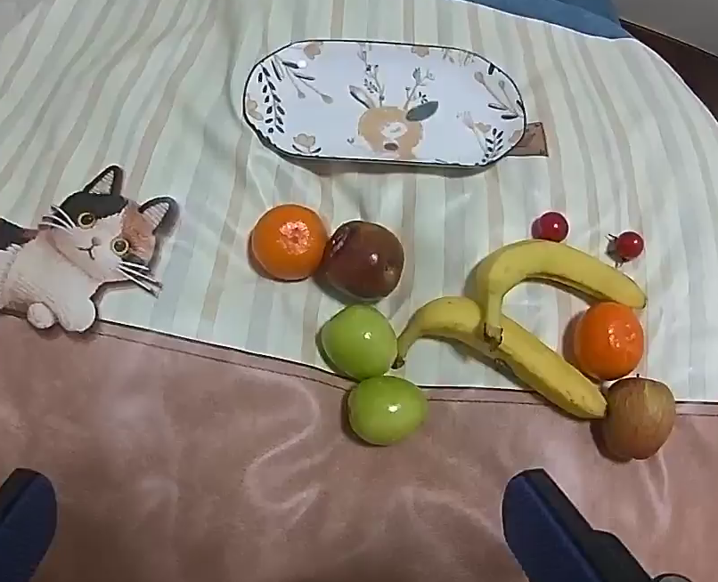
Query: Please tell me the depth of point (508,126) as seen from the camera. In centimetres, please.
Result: 51.3
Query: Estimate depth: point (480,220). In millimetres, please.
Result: 470
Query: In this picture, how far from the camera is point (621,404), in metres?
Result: 0.390
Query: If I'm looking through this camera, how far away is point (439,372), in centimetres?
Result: 44.3
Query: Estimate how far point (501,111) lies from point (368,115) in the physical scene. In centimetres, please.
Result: 13.6
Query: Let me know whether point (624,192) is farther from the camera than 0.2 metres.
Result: Yes
